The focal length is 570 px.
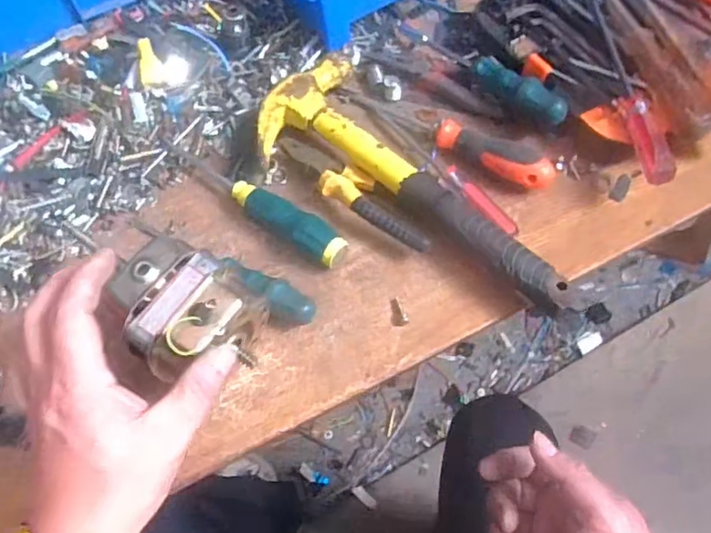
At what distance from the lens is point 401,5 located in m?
0.583

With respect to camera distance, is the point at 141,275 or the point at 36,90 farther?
the point at 36,90

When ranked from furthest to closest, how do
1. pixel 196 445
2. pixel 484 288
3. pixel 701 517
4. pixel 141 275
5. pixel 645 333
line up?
1. pixel 645 333
2. pixel 701 517
3. pixel 484 288
4. pixel 196 445
5. pixel 141 275

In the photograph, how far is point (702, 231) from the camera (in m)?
1.191

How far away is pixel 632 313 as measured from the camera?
3.950 feet

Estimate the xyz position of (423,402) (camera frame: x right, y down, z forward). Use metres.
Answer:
(0.134, 0.270, 1.122)

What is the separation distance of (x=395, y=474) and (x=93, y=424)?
2.810 ft

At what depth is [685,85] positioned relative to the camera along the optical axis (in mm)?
463

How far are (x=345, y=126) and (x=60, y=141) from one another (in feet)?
0.868

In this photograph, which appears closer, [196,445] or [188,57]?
[196,445]

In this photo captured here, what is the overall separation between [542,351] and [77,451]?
1.043 metres

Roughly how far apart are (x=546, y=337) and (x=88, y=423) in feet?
3.474

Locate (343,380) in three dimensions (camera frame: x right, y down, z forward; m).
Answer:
(-0.009, 0.084, 0.415)

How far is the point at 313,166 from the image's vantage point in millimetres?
472

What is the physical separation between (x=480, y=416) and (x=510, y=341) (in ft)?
2.039

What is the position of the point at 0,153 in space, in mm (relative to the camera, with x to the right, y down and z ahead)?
(-320, -102, 513)

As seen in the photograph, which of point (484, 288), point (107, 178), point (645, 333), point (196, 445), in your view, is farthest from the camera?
point (645, 333)

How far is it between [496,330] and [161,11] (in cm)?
87.9

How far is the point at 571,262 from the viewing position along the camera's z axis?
453 mm

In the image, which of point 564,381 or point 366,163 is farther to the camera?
point 564,381

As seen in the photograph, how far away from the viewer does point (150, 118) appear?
52.4 centimetres

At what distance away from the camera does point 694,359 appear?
3.705ft

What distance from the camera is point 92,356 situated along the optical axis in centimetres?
29.4
